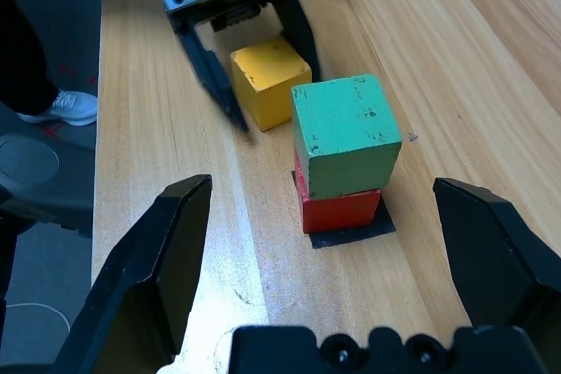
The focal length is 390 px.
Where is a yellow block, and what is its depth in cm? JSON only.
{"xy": [266, 68], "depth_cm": 25.1}
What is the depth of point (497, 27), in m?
0.314
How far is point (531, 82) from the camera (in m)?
0.279
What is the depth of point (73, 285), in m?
1.028
